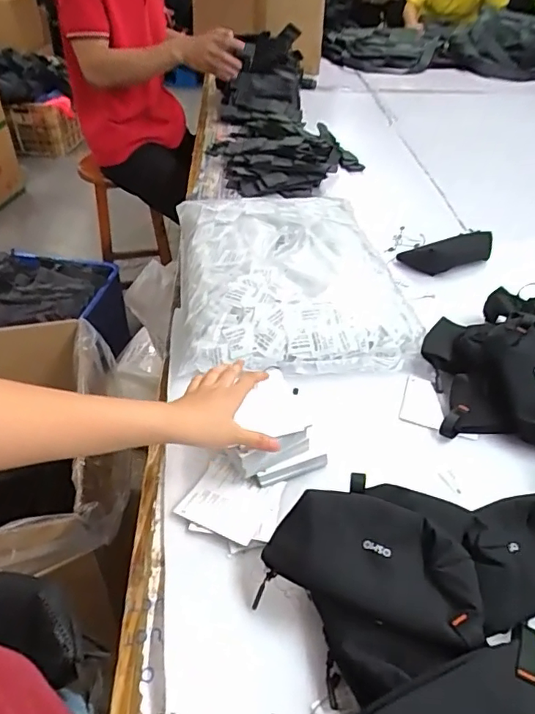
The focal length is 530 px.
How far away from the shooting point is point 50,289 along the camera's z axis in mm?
1723

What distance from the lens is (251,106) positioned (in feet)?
5.963

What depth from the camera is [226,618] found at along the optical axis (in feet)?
1.681

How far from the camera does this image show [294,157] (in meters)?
1.368

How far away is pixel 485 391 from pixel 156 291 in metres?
1.012

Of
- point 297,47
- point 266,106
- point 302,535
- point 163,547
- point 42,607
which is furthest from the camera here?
point 297,47

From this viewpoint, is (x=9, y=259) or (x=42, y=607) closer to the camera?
(x=42, y=607)

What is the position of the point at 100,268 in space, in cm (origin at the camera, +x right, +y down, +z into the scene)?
(-57.9, -30.5, 184.4)

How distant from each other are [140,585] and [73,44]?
1.571 metres

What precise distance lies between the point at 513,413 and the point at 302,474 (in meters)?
0.294

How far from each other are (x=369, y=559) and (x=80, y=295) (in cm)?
144.1

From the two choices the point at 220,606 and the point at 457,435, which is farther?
the point at 457,435

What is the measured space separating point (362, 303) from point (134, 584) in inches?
19.15

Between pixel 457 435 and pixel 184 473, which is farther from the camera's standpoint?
pixel 457 435

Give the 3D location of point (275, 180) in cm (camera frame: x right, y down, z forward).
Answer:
(1.9, -43.6, 131.8)

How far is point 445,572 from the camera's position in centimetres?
47.0

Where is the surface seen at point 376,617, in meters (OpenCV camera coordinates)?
(0.095, 0.228, 0.466)

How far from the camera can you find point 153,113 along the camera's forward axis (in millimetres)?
1668

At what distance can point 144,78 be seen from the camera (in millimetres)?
1605

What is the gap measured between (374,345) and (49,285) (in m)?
1.322

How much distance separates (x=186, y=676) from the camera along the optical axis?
0.471 meters

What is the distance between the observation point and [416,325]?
824 millimetres

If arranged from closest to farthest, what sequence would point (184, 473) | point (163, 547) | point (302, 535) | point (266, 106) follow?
1. point (302, 535)
2. point (163, 547)
3. point (184, 473)
4. point (266, 106)
